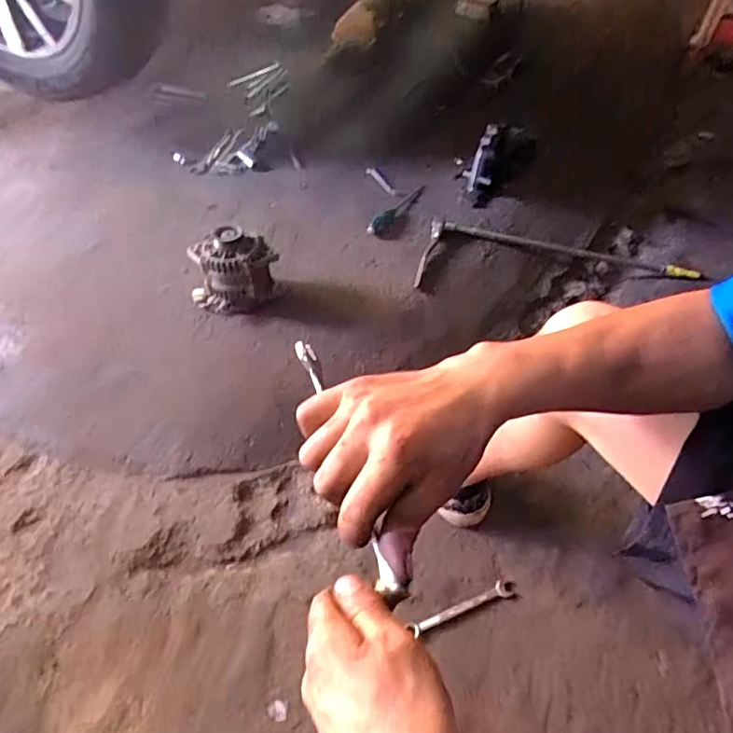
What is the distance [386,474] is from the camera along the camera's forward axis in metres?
0.291

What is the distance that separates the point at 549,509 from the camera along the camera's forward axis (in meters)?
0.851

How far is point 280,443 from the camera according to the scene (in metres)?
0.968

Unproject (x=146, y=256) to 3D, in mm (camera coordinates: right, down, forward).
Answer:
(-508, -253, 1247)

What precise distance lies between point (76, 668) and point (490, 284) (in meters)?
0.976

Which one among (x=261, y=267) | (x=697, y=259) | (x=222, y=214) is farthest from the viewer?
(x=222, y=214)

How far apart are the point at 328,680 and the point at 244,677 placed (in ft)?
1.886

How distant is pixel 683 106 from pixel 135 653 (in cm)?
194.8

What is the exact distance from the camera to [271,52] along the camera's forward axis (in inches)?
82.70

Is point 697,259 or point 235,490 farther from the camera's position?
point 697,259

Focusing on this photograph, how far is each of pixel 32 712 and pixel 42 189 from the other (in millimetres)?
1129

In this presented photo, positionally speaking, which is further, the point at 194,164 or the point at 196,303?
the point at 194,164

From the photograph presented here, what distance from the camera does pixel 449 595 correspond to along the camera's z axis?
77.4 centimetres

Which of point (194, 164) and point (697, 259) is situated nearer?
point (697, 259)

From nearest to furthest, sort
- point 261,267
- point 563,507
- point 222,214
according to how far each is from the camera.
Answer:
point 563,507 < point 261,267 < point 222,214

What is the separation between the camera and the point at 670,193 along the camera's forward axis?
4.836 feet

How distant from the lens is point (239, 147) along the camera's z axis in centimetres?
146.1

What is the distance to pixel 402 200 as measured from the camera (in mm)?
1313

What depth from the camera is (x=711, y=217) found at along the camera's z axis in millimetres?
1327

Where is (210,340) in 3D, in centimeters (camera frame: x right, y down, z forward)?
(-30.5, -5.0, 105.2)

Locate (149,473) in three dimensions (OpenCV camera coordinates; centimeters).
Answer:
(-37.6, 18.5, 93.4)

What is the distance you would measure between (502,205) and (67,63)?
1.190 m

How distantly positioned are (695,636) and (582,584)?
14.6 cm
